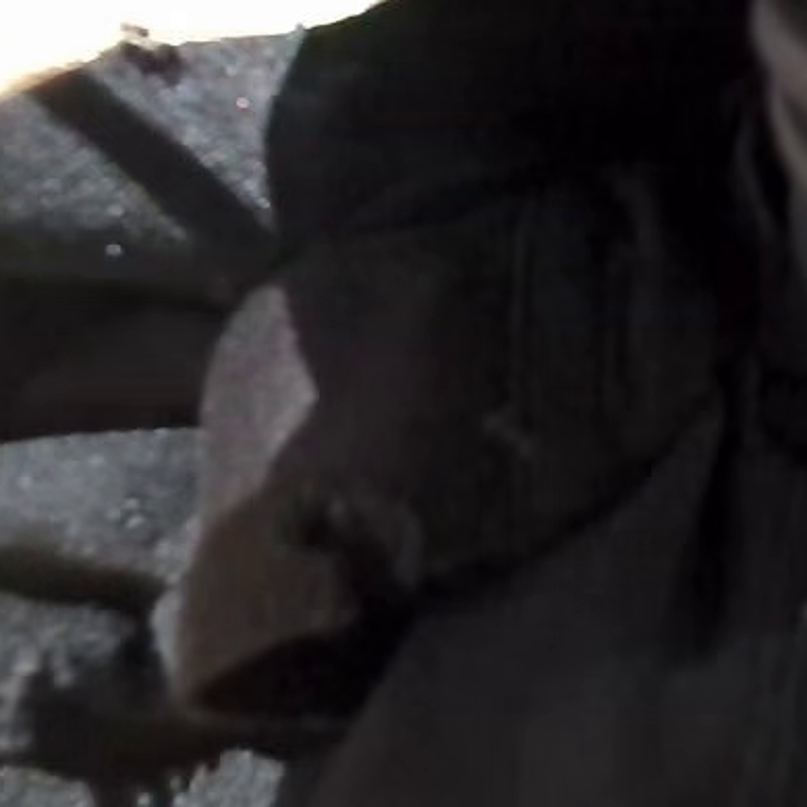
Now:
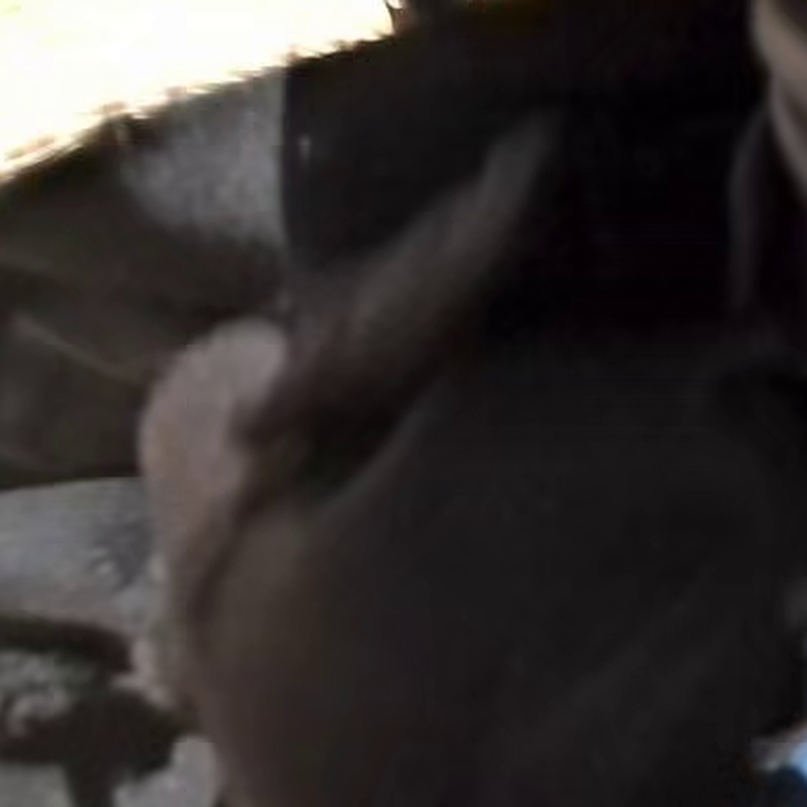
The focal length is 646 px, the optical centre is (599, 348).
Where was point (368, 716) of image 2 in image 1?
out of view
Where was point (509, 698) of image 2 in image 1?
out of view
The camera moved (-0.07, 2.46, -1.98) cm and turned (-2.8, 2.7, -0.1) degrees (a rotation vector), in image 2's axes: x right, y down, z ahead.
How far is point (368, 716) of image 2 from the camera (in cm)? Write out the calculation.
Match in image 1: out of view, so can't triangulate
Estimated depth ≈ 7.9 cm
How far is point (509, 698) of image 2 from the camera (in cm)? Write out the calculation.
Match in image 1: out of view, so can't triangulate
Estimated depth ≈ 8.1 cm
